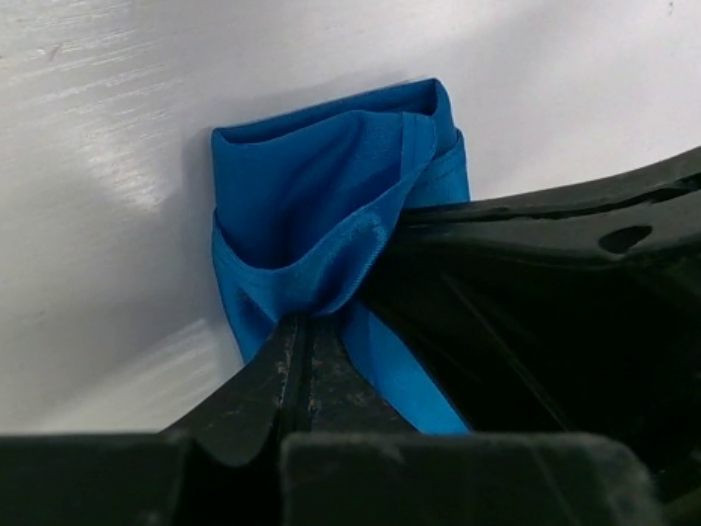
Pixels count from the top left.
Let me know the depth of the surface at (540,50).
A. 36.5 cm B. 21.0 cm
B.
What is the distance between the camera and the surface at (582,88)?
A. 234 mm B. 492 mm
A.
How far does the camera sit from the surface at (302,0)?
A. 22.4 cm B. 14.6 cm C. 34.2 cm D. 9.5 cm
B.
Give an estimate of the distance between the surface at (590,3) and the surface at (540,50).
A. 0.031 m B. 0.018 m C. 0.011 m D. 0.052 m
A.
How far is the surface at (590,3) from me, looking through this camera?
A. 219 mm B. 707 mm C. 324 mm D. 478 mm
A.
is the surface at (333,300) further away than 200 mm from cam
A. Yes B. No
B.
